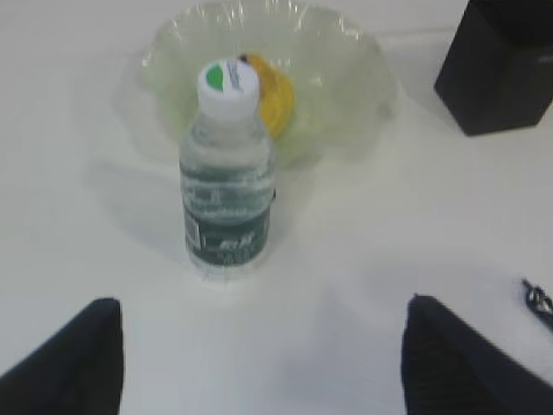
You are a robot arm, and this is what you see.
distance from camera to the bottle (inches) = 12
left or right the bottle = left
